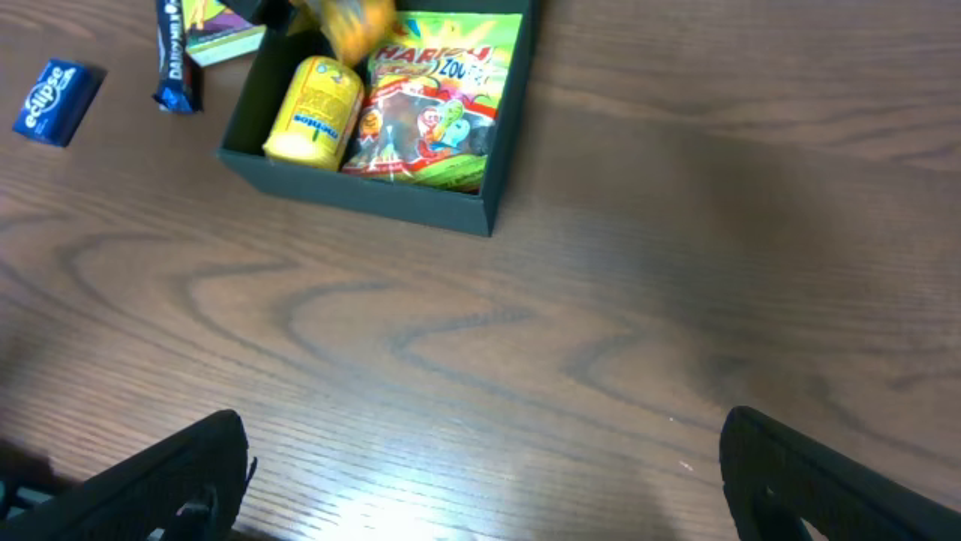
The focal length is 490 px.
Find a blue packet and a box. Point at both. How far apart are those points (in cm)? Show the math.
Blue packet: at (57, 99), depth: about 43.4 cm
Box: at (455, 211), depth: about 35.1 cm
Offset across the image: about 37.8 cm
Depth offset = 43.4 - 35.1 = 8.3 cm
Distance = sqrt(offset across the image^2 + depth offset^2) = sqrt(37.8^2 + 8.3^2) = 38.7 cm
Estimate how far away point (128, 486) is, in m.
0.069
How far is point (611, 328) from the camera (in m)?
0.369
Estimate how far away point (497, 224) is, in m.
0.397
